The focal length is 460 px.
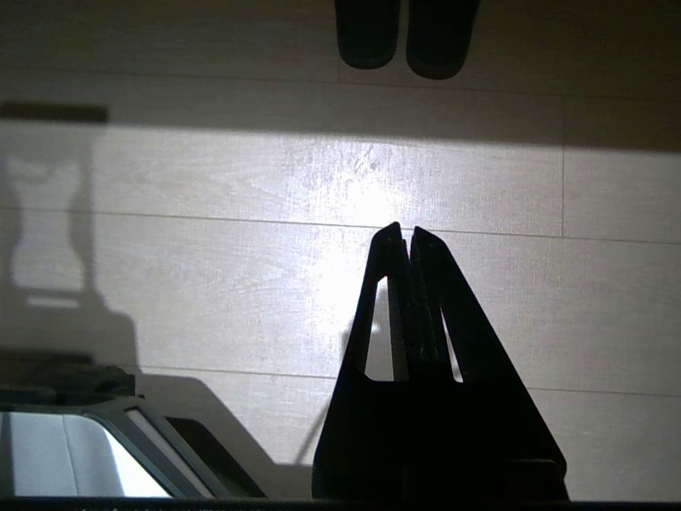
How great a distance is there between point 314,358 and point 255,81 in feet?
1.25

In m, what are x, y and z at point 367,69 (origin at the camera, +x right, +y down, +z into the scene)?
(0.037, -0.253, 0.620)

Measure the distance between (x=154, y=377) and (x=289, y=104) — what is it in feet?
1.30

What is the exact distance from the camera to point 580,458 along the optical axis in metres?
0.55

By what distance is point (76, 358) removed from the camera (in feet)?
1.99

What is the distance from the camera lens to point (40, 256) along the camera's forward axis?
624 millimetres

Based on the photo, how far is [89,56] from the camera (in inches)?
25.51

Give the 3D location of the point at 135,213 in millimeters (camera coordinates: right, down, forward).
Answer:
(-270, -55, 621)

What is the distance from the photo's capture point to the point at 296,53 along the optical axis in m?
0.63

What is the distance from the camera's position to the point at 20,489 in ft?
1.16

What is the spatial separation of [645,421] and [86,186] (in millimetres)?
791

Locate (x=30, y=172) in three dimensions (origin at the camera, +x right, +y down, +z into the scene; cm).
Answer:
(-41.4, -11.1, 63.7)

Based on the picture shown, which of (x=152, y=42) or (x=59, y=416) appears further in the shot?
(x=152, y=42)

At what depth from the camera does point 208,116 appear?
628mm

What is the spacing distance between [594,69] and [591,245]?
0.802ft

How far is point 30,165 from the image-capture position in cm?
63.8

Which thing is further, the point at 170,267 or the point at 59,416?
the point at 170,267

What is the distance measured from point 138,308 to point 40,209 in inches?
7.46

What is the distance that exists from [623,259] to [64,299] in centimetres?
73.3

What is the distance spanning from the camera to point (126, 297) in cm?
61.1

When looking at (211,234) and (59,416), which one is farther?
(211,234)
